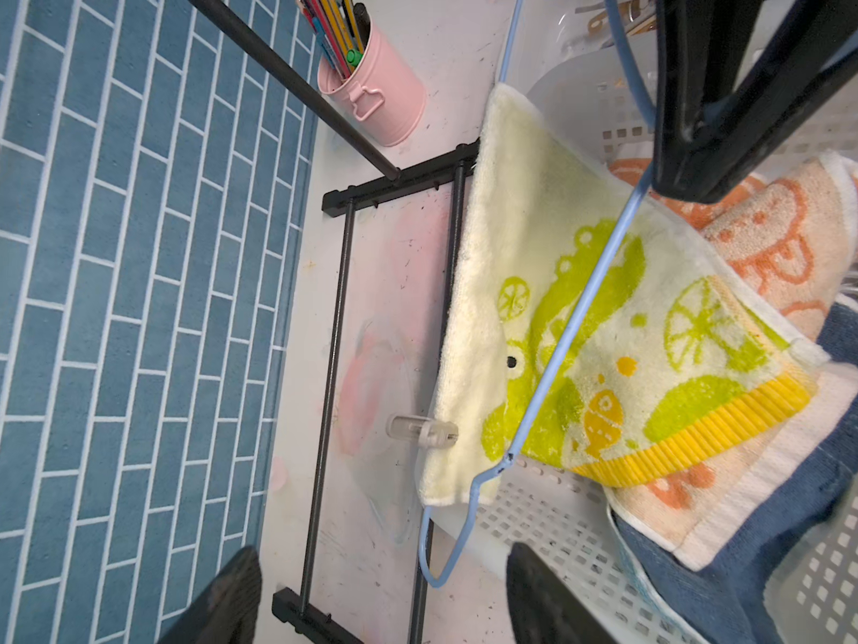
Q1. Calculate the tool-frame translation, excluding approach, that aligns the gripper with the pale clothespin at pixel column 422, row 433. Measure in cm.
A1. 2.7cm to the right, then 7.2cm down

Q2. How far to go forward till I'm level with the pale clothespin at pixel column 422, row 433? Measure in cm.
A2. roughly 12.9cm

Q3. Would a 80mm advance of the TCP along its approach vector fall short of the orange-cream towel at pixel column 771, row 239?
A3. yes

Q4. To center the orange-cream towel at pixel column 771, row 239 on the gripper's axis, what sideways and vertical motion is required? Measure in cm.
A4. 21.9cm to the right, then 4.6cm up

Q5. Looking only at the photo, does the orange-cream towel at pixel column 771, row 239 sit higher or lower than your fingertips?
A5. higher

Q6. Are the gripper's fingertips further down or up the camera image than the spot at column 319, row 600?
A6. up

